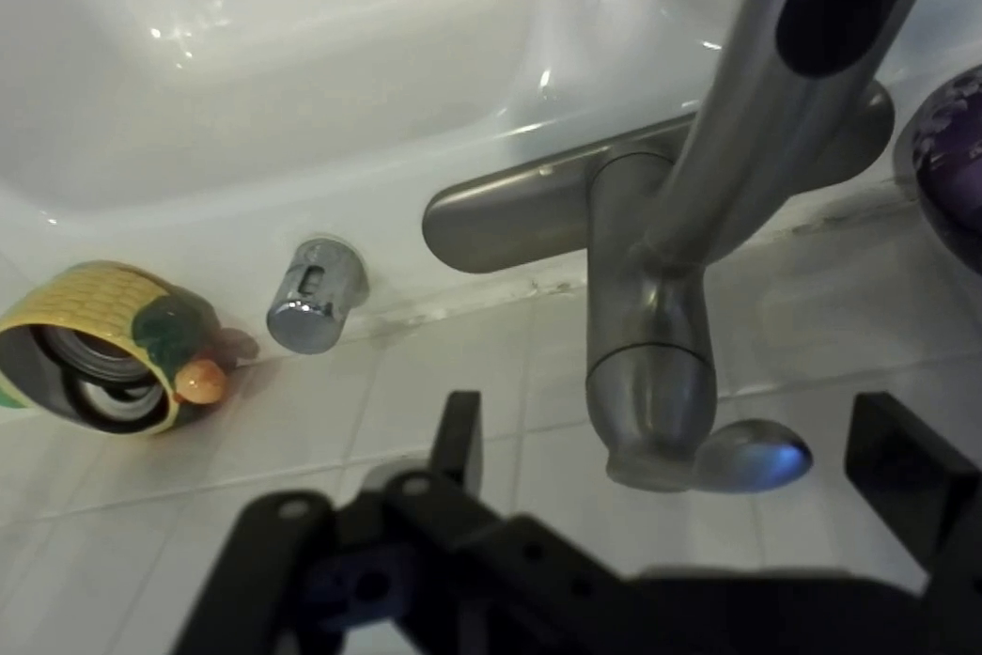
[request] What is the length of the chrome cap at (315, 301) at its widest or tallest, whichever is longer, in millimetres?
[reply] About 75 millimetres.
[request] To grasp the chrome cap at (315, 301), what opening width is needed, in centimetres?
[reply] About 4.1 centimetres.
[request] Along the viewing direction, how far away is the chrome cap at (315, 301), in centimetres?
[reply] About 38.2 centimetres.
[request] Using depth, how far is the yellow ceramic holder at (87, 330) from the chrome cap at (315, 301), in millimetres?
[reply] About 142 millimetres.
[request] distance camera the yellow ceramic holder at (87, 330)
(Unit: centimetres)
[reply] About 40.3 centimetres.
